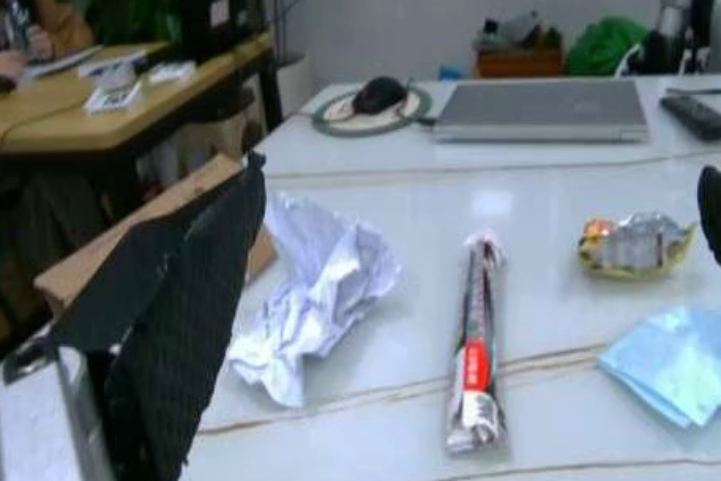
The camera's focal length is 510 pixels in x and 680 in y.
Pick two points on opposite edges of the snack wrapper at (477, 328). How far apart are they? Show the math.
True span ≈ 16.9 cm
Edge pixels: (477, 237), (477, 448)
Span in pixels = 448 − 237 = 211 px
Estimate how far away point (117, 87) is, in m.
1.397
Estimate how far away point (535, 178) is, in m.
0.655
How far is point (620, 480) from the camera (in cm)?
32.3
